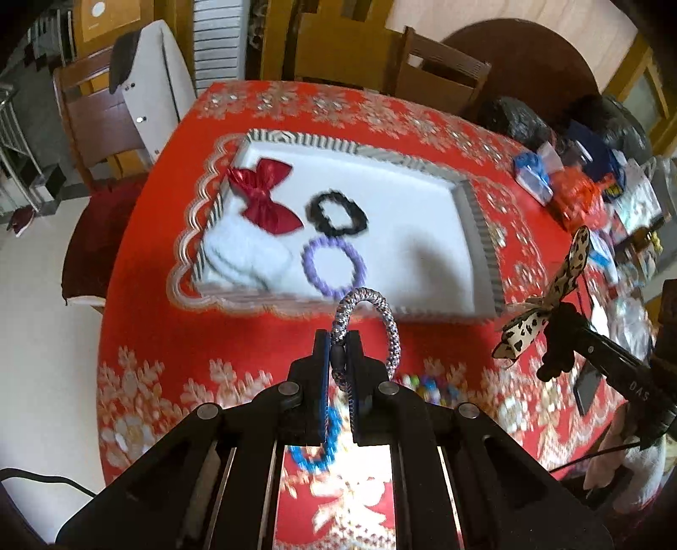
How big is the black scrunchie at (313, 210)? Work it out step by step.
Actual span ≈ 6.5 cm
Opposite edges: (315, 195), (354, 235)
Span in pixels = √((354 − 315)² + (235 − 195)²) = 56 px
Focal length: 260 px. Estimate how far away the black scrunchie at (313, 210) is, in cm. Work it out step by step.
Distance from the camera = focal length × actual span ÷ span in pixels = 260 × 6.5 ÷ 56 = 30.2 cm
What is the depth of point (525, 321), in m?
0.162
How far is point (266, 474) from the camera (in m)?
0.045
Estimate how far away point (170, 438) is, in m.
0.051
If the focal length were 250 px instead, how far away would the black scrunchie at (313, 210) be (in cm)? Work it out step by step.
Distance from the camera = focal length × actual span ÷ span in pixels = 250 × 6.5 ÷ 56 = 29.0 cm
